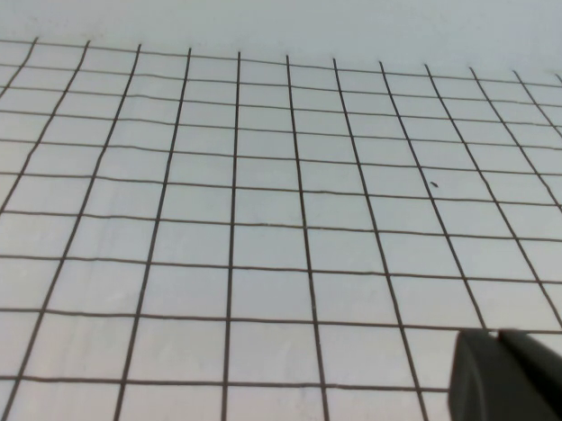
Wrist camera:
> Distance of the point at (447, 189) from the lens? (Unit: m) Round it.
I'd estimate 0.45m.
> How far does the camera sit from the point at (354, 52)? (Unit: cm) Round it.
I'd estimate 59cm.
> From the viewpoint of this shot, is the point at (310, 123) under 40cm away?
no
